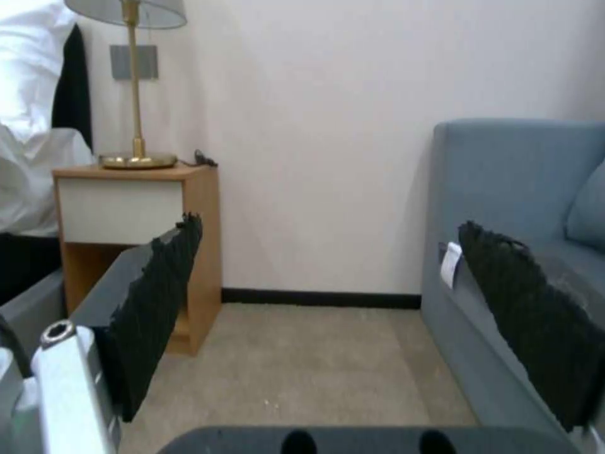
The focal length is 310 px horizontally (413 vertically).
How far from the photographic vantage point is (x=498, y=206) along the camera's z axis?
100.0 cm

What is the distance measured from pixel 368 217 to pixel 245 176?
1.631 ft

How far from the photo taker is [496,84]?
1111mm

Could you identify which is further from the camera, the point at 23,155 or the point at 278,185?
the point at 278,185

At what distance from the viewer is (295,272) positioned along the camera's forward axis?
48.95 inches

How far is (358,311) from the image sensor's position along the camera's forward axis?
1.217 meters

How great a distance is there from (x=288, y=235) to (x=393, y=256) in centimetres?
42.4

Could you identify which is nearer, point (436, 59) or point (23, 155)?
point (23, 155)

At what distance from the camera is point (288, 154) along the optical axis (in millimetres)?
1181

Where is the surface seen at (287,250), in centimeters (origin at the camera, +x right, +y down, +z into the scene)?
(-6.3, 6.9, 123.2)

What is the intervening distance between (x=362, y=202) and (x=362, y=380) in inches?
20.29

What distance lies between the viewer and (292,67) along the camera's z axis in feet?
3.729

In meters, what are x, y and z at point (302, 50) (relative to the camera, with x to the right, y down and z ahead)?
(0.001, -0.491, 1.127)

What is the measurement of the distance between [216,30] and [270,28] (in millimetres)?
202

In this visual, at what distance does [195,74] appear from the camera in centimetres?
115.4

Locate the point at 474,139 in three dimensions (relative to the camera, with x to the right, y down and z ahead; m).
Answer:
(0.568, -0.217, 1.004)

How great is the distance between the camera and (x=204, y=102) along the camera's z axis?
1167 mm

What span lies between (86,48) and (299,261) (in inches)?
39.69

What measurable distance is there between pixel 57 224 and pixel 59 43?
0.490 meters

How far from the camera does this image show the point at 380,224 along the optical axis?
120.4cm

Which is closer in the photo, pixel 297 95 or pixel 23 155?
pixel 23 155
